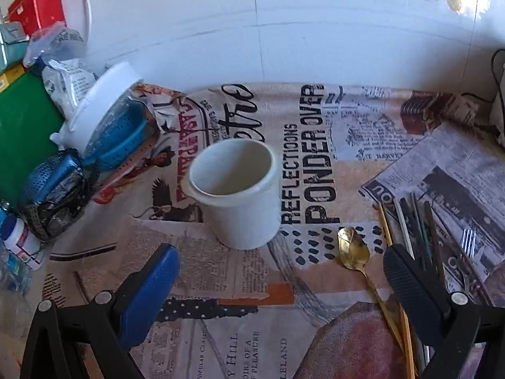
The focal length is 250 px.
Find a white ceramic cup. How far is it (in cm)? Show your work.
Position in the image: (233, 180)
Opposite edges: (211, 145), (272, 237)
Span in pixels = √((272 - 211)² + (237 - 145)²) = 110 px
Actual span ≈ 11.8 cm
Depth = focal length × actual span / span in pixels = 250 × 11.8 / 110 = 26.8 cm
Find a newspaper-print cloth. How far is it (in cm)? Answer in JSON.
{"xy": [273, 339], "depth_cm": 19.2}
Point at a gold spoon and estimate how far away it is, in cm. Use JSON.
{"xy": [352, 250], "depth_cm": 25.0}
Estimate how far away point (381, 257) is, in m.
0.244
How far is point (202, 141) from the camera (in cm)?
41.6
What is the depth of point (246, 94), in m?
0.428
